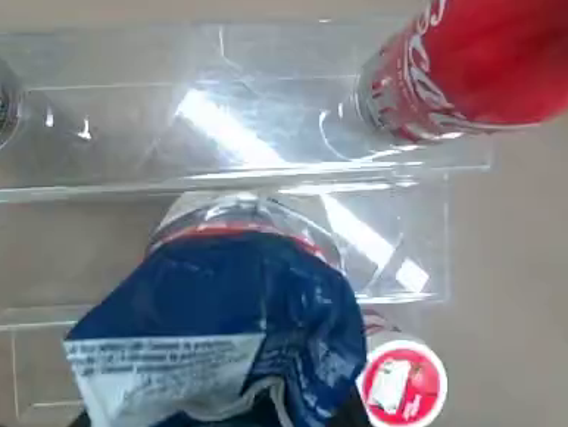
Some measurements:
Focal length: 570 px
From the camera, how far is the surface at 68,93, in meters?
approximately 0.263 meters
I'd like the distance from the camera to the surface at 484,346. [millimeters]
approximately 448 millimeters
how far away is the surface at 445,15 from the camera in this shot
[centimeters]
approximately 16.3 centimeters
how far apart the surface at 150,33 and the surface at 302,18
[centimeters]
approximately 18.1 centimeters
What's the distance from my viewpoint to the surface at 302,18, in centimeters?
approximately 41.8 centimeters
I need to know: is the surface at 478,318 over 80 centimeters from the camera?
no
